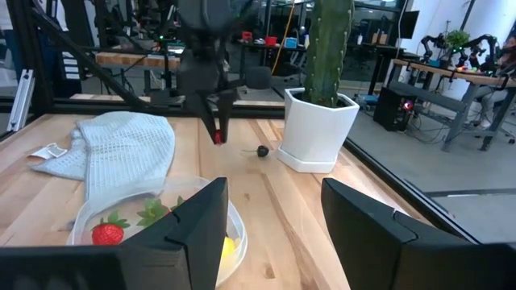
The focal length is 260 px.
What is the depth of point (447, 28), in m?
3.48
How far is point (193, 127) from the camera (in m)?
0.62
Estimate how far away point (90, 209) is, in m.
0.31
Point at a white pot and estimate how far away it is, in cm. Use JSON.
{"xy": [318, 125], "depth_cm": 44.6}
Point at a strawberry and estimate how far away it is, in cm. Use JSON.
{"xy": [108, 230], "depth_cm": 28.3}
